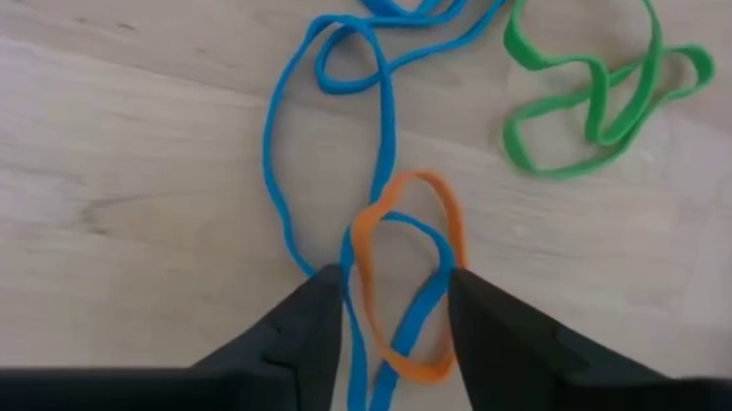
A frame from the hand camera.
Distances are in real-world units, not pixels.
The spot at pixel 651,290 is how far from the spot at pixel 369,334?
11 centimeters
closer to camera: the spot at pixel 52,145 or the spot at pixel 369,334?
the spot at pixel 52,145
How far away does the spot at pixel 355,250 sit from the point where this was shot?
13 centimeters
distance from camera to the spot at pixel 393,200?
13 centimeters
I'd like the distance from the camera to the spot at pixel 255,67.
12 centimeters
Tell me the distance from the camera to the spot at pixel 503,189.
14 centimeters
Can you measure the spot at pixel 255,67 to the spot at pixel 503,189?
8 centimeters
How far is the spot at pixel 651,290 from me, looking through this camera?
15 centimeters
